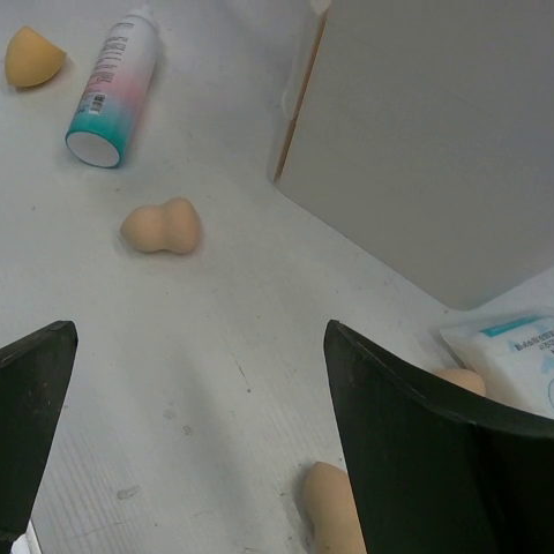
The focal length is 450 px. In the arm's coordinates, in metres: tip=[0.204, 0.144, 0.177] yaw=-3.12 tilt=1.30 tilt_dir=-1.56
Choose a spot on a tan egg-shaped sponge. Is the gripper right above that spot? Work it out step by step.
Tan egg-shaped sponge: at (35, 60)
Spot straight below the gripper: (193, 408)
Offset right in the picture ≈ -0.138 m
Offset up in the picture ≈ 0.268 m
Picture right, in the arm's axes = (cos(yaw), sin(yaw)) = (cos(-3.12), sin(-3.12)) = (-1.000, -0.022)
Picture up, in the arm's axes = (-sin(yaw), cos(yaw)) = (0.022, -1.000)
Move = offset right · picture right + offset up · picture up = -0.138 · (-1.000, -0.022) + 0.268 · (0.022, -1.000) = (0.144, -0.265) m
New position = tip + move = (0.204, 0.144) + (0.144, -0.265) = (0.348, -0.121) m
Distance to move = √(0.144² + (-0.265)²) = 0.302 m
Lined up (within 0.02 m)? 0.302 ≥ 0.02, so no
